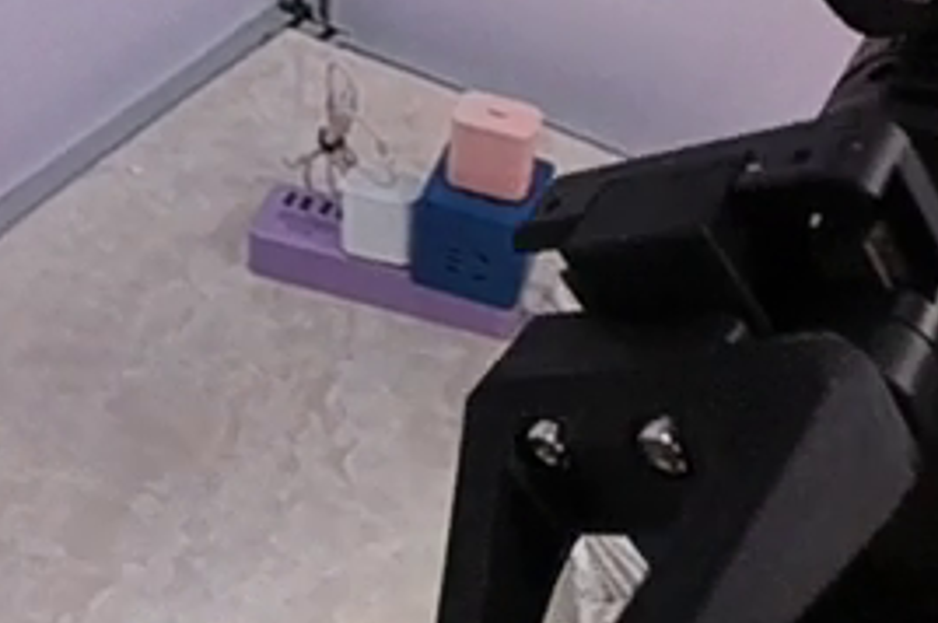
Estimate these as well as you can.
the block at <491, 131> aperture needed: 4.3 cm
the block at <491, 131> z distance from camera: 59.6 cm
